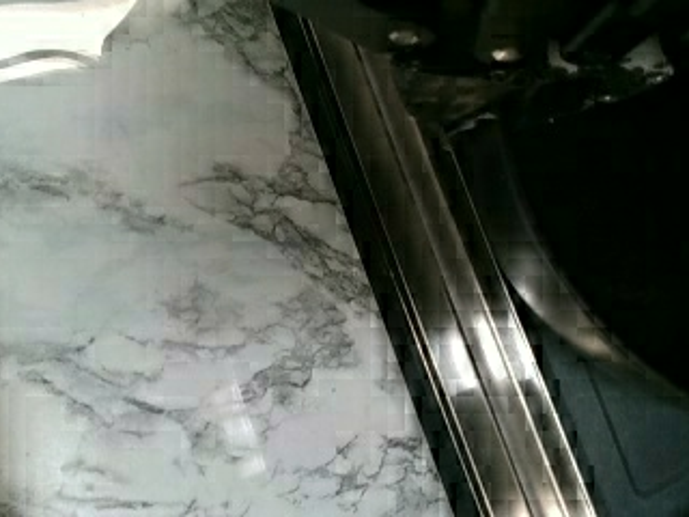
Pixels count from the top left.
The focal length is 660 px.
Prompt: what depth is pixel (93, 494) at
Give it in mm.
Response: It's 200 mm away.

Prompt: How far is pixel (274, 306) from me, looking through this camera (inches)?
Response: Maybe 9.0 in.

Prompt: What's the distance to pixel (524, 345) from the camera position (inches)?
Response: 7.9 in.

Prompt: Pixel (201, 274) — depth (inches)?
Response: 8.8 in or so.

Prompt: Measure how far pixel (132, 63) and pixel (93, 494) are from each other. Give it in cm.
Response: Looks like 14.1 cm.

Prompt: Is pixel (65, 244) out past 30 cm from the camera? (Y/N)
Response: N

